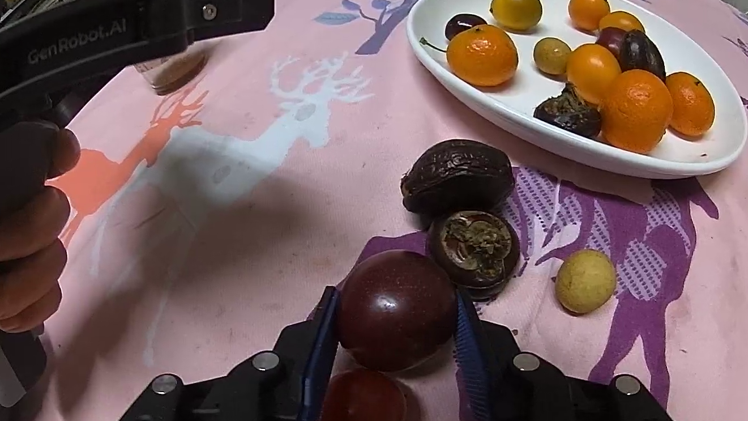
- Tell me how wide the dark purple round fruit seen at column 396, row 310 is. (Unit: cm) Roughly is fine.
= 4
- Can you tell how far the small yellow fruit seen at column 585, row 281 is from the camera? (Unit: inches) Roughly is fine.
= 4
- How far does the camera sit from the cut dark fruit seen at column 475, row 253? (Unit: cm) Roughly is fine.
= 13
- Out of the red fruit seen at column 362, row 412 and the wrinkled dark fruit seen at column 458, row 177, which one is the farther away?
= wrinkled dark fruit
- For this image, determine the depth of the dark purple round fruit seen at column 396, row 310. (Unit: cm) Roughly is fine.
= 10
